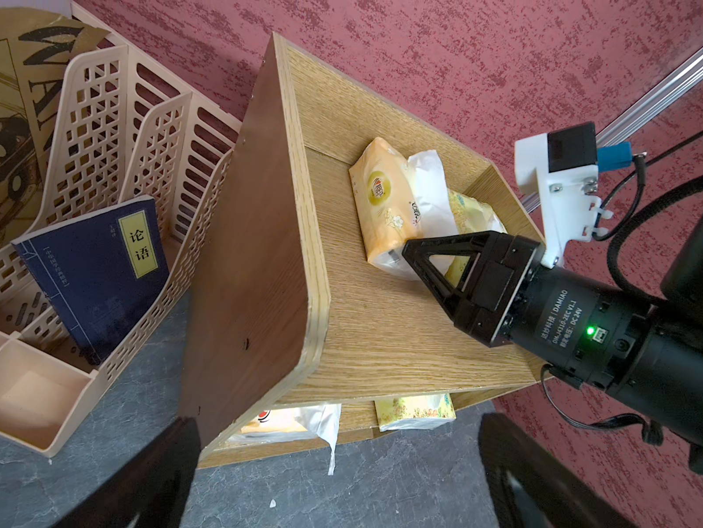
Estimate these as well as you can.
Input: Checking: how far is the dark blue book near column 96, row 284 from my camera right now? Tell me briefly.
Output: It's roughly 34 cm from the lens.
Input: depth of point column 61, row 374
Tell me briefly.
Output: 32 cm, roughly.
Input: Let me know the depth of the yellow label near column 142, row 243. Tell me briefly.
Output: About 37 cm from the camera.
Input: Please tell me the depth of point column 574, row 489 as seen from the camera. Tell me briefly.
Output: I'd say 7 cm.
Input: Estimate depth: the brown printed sheet near column 44, row 45. Tell me briefly.
Output: Looks like 29 cm.
